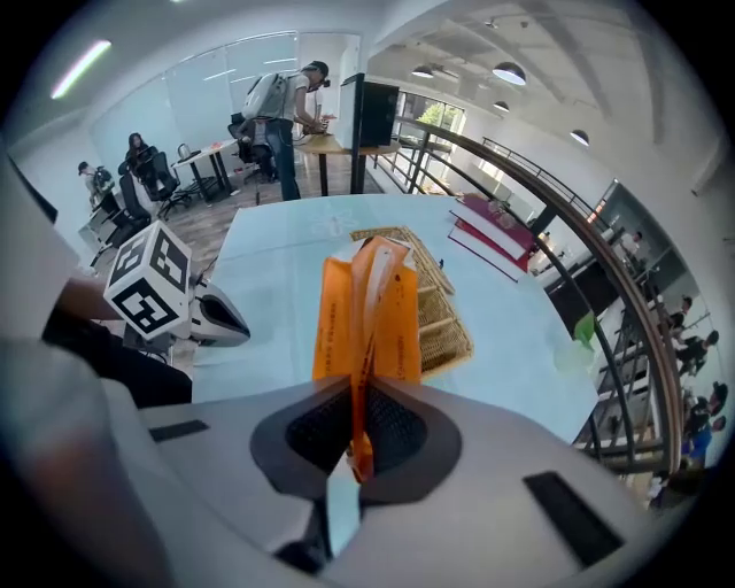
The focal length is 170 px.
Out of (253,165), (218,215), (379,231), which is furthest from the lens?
(253,165)

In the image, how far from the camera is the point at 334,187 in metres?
2.140

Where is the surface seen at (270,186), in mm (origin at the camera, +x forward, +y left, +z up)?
(2180, 1449, 1574)

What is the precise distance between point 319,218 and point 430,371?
20.20 inches

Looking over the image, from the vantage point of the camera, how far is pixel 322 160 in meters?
1.415

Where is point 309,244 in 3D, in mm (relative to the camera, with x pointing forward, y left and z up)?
(452, 157, 129)

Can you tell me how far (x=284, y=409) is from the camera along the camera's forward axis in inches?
2.43

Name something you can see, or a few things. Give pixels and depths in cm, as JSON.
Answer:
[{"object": "pack", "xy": [369, 304], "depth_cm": 10.9}, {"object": "holder", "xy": [442, 309], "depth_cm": 29.0}]

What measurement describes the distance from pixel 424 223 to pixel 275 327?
53.9 centimetres

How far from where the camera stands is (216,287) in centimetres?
21.0

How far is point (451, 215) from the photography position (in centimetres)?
60.8

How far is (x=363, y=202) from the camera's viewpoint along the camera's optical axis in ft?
1.944

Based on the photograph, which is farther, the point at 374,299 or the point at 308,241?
the point at 308,241

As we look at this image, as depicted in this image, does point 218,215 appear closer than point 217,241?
No

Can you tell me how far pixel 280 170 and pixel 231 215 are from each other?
1110 mm

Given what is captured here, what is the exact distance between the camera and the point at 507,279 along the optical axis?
0.448 metres

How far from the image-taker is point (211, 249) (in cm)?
141.7

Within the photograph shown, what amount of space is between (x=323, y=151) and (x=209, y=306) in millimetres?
1333
